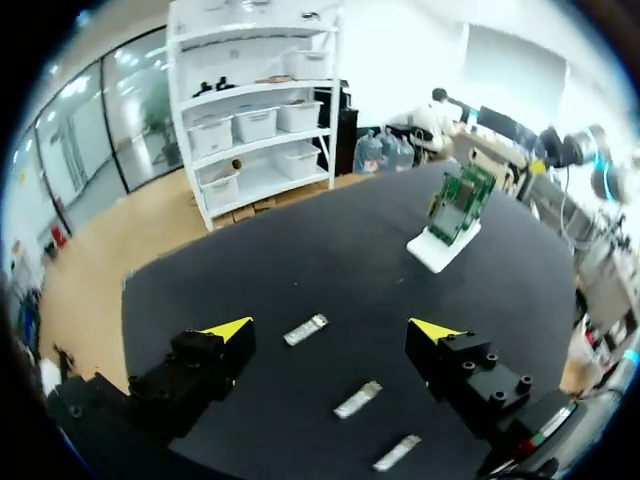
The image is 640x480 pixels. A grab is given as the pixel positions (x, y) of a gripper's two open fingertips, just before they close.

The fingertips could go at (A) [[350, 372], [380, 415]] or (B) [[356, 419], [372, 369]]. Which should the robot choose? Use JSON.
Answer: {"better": "A", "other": "slips"}

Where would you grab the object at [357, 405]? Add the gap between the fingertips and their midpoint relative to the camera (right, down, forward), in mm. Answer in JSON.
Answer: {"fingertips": [[346, 388], [368, 411]], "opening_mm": 39, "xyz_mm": [32, 176, 189]}

